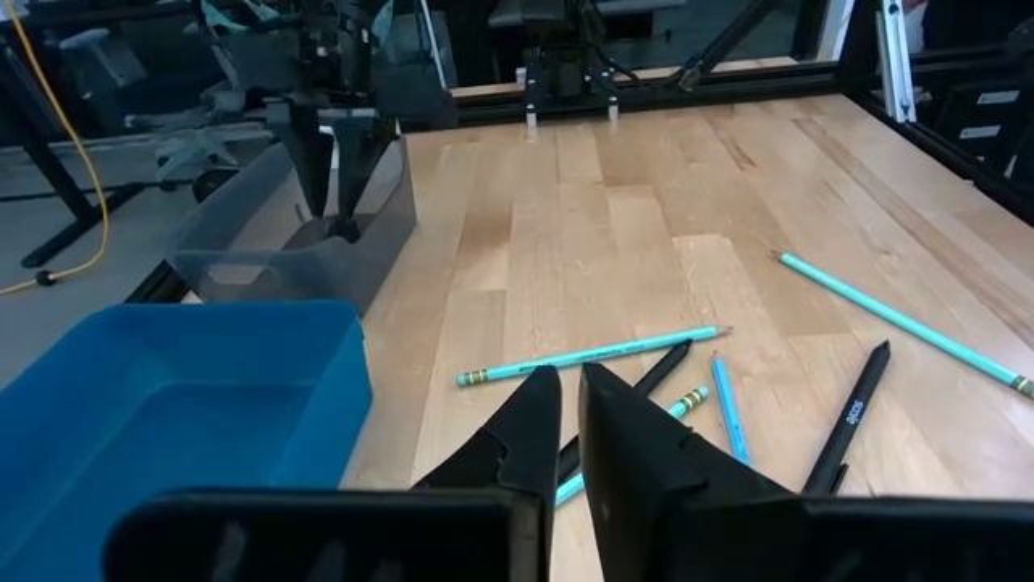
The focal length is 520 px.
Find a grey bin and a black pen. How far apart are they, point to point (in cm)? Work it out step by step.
Grey bin: pixel (249, 257), depth ~ 34.9 cm
Black pen: pixel (831, 468), depth ~ 26.7 cm
Offset across the image ~ 36.0 cm
Depth offset = 34.9 - 26.7 = 8.2 cm
Total distance = sqrt(offset across the image**2 + depth offset**2) = sqrt(36.0**2 + 8.2**2) = 36.9 cm
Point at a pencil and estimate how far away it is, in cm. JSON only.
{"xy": [637, 346], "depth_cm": 35.1}
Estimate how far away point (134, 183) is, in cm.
276.0
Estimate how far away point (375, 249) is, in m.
0.42
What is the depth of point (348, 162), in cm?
40.0
